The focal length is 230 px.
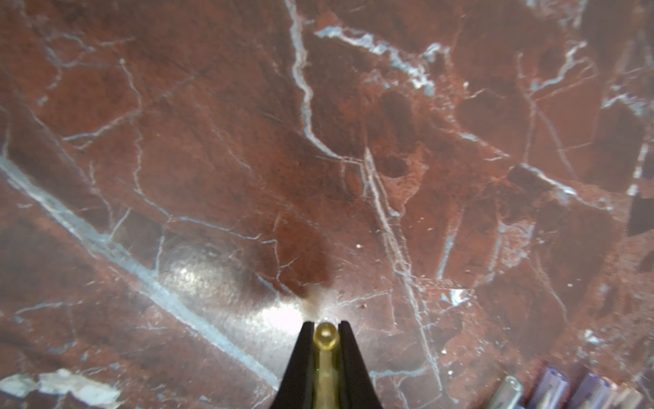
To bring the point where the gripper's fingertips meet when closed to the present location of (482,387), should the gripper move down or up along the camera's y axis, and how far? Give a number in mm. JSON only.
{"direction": "down", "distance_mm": 56}

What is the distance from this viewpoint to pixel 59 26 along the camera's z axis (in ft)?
0.249

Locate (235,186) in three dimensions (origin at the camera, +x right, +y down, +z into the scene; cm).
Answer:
(-3.7, -0.7, 9.5)

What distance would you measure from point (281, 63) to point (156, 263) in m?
0.092

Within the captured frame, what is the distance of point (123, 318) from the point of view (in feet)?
0.318

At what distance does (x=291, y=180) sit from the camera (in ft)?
0.323

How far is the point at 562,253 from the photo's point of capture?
0.437ft

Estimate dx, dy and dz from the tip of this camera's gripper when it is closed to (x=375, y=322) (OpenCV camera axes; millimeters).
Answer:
(26, 7, 24)

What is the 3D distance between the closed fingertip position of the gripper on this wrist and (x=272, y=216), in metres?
0.051

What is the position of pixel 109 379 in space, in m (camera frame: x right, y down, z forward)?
(-0.095, 0.073, 0.101)

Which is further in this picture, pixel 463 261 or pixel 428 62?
pixel 463 261

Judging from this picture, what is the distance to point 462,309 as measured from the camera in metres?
0.128

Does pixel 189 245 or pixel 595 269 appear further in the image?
pixel 595 269

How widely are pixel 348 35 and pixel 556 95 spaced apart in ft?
0.355

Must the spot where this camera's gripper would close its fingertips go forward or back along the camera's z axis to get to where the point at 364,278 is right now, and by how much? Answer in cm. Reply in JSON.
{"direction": "forward", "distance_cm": 1.8}

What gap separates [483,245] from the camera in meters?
0.122

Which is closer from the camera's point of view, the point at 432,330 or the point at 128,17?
the point at 128,17

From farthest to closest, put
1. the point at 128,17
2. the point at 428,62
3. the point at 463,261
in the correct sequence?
the point at 463,261, the point at 428,62, the point at 128,17

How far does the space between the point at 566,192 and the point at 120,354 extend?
23.3 centimetres

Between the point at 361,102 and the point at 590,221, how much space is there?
0.495 ft

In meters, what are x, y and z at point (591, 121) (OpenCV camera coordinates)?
(0.139, -0.040, 0.119)

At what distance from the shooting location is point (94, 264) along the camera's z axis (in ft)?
0.299

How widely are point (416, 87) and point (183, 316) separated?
0.139m

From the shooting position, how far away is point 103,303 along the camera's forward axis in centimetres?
9.4

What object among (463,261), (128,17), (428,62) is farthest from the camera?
(463,261)

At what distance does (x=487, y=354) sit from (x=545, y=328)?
1.64 inches

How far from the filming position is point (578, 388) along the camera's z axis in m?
0.157
